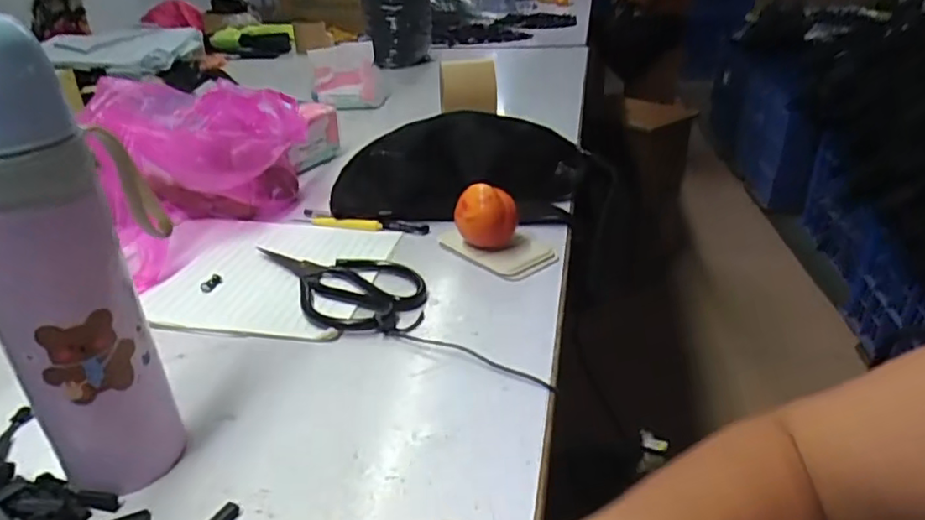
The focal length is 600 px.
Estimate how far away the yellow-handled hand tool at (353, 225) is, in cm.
62.5
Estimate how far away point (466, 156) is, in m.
0.599
